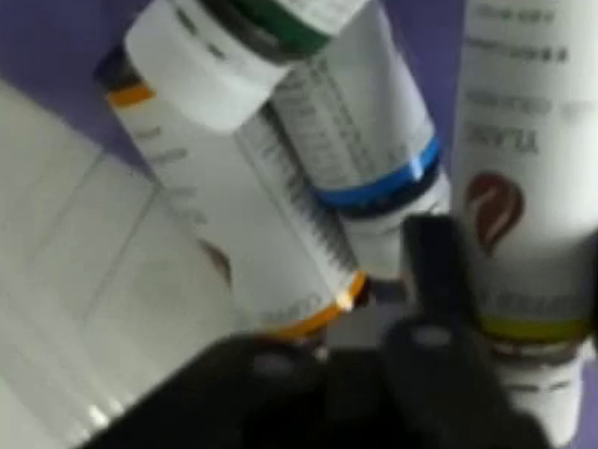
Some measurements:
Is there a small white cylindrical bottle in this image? Yep.
